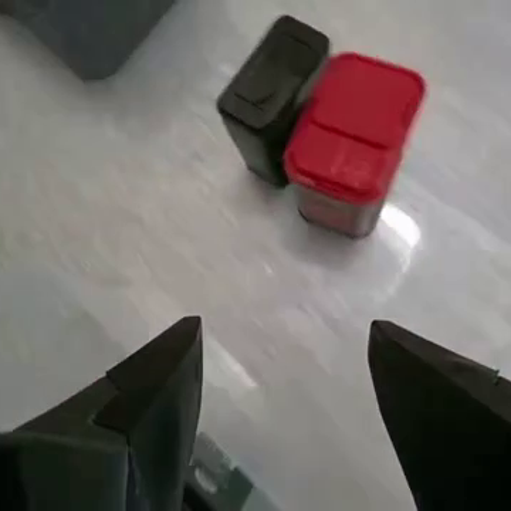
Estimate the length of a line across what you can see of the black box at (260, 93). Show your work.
Actual span: about 3.6 cm
Endpoints: (230, 84), (302, 107)
Apparent span = sqrt((302 - 230)^2 + (107 - 84)^2) = 76 px
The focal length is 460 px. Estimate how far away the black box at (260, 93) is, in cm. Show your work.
Distance = focal length * actual span / apparent span = 460 * 3.6 / 76 = 21.8 cm
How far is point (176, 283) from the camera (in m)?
0.299
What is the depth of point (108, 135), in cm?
33.0
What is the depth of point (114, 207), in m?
0.318
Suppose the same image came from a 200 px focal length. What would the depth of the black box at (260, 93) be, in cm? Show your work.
Distance = focal length * actual span / apparent span = 200 * 3.6 / 76 = 9.5 cm
